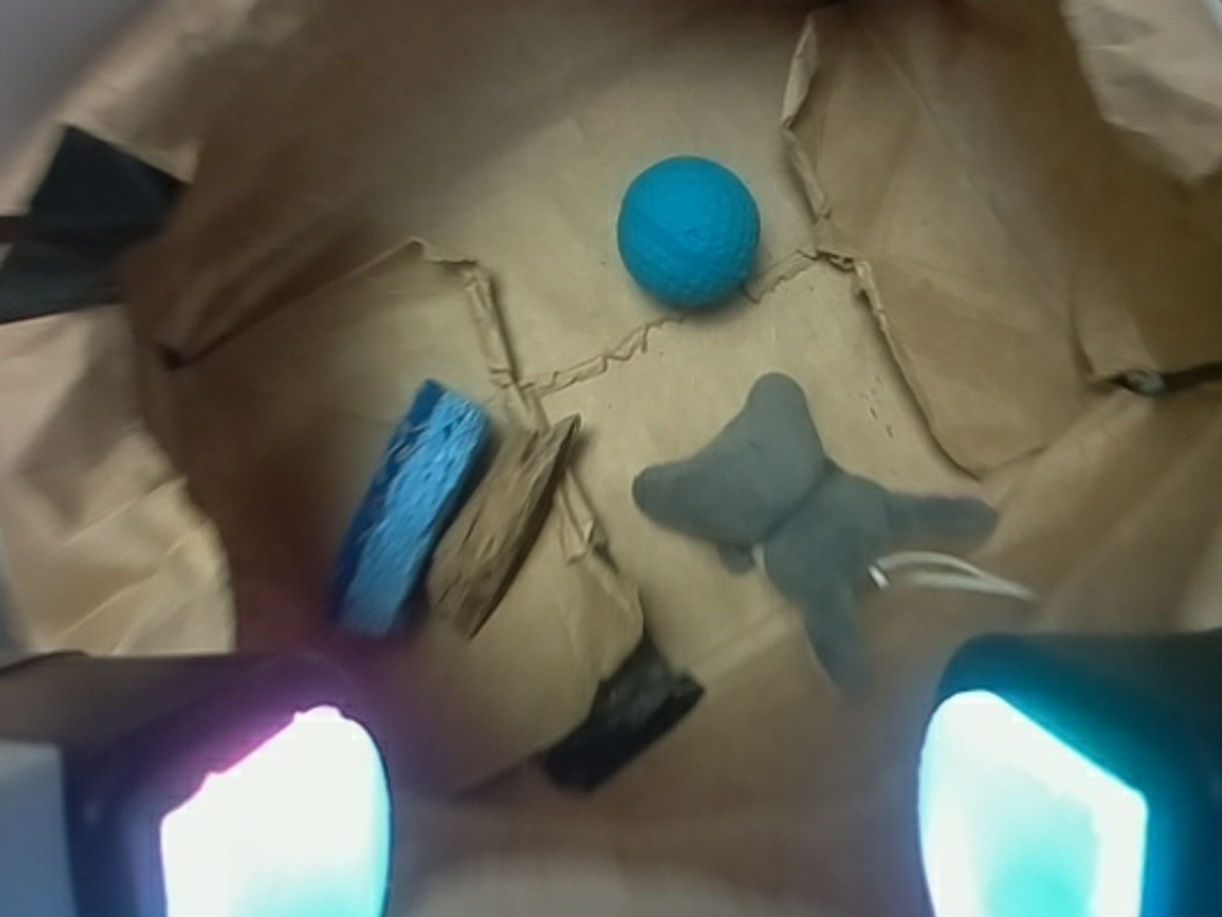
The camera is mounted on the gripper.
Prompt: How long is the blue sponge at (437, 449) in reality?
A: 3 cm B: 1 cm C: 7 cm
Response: C

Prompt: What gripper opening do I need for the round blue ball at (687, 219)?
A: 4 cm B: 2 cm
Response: A

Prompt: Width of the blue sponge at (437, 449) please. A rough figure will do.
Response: 2 cm

